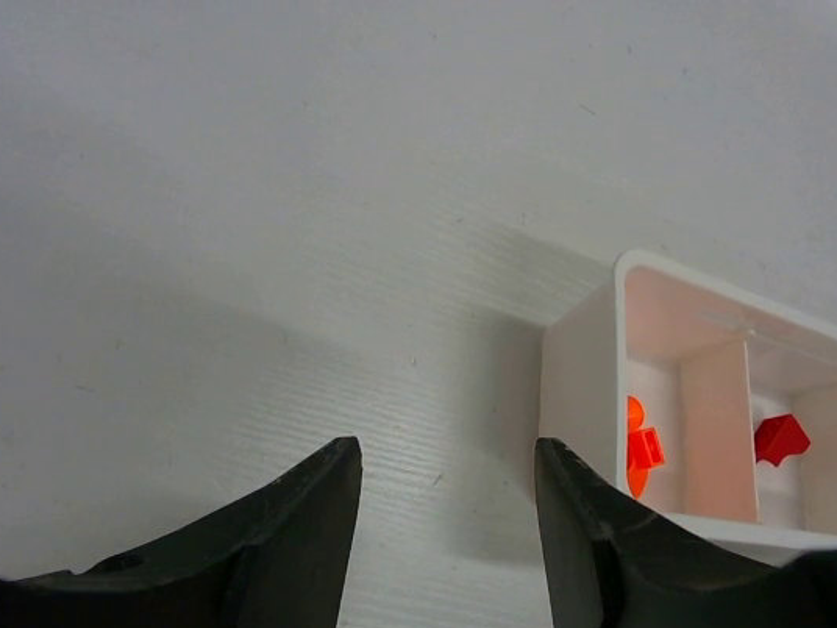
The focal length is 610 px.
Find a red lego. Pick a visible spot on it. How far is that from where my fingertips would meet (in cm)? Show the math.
Where the fingertips would meet: at (455, 450), depth ≈ 14.9 cm
Red lego: at (780, 438), depth ≈ 29.5 cm
Ahead = object depth - fingertip depth = 29.5 - 14.9 = 14.6 cm
Right of the fingertips ≈ 15.2 cm
Down from the fingertips ≈ 1.0 cm
Total distance = √(ahead² + right² + down²) = √(14.6² + 15.2² + 1.0²) = 21.1 cm
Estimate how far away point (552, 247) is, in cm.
28.2
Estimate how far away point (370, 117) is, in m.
0.25
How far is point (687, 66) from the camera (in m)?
0.37
